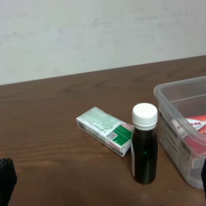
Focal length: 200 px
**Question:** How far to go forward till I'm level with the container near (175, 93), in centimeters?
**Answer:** 22 centimeters.

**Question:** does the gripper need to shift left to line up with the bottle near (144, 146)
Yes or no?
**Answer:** No.

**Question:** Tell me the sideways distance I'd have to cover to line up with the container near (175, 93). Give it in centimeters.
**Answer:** 12 centimeters right to line up with the container near (175, 93).

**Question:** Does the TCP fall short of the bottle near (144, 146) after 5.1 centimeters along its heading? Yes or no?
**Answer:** Yes.

